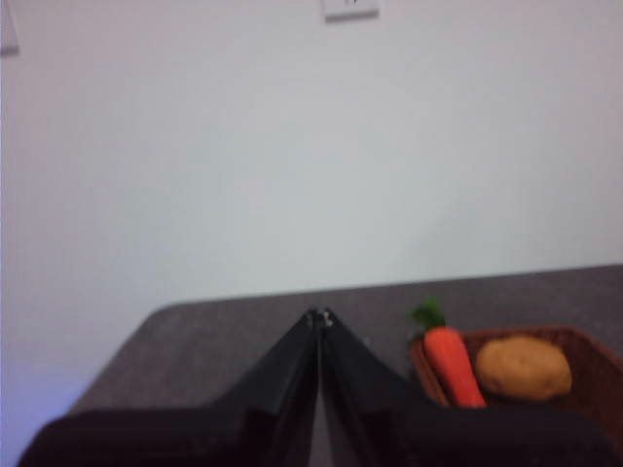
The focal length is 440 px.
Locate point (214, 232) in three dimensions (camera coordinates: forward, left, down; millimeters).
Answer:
(813, 192, -4)

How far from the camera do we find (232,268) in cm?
83.5

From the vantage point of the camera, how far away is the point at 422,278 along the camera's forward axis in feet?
2.802

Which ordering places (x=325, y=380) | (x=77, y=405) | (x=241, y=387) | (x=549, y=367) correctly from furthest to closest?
(x=77, y=405)
(x=549, y=367)
(x=325, y=380)
(x=241, y=387)

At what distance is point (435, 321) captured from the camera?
1.704 feet

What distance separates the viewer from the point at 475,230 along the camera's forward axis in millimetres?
826

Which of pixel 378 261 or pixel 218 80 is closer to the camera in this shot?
pixel 218 80

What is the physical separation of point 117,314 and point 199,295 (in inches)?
6.32

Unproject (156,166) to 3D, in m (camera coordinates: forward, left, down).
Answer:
(0.777, 0.285, -0.118)

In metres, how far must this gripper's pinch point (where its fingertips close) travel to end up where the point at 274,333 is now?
0.592

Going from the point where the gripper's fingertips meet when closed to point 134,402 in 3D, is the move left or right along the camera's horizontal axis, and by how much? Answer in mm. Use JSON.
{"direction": "left", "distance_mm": 233}

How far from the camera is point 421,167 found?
78.8cm

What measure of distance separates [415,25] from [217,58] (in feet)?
1.070

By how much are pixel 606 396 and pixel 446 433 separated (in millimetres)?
468

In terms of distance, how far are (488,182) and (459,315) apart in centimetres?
25.6

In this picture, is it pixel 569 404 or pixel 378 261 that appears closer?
pixel 569 404

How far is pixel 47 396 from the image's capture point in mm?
906

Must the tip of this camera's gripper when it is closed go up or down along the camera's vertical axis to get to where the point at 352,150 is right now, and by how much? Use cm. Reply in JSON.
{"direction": "up", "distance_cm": 17.5}

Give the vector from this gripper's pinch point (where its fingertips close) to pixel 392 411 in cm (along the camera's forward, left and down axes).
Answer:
(-7.5, -1.0, -0.4)

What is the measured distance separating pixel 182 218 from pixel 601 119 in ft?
2.483

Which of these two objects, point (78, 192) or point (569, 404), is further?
point (78, 192)

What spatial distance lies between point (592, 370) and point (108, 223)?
2.501 feet

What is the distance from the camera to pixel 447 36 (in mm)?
725

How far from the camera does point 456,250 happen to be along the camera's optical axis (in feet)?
2.751

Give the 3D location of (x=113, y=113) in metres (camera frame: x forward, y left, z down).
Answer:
(0.751, 0.347, -0.204)

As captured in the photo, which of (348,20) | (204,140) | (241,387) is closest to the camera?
(241,387)

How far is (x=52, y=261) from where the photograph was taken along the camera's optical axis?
32.19 inches
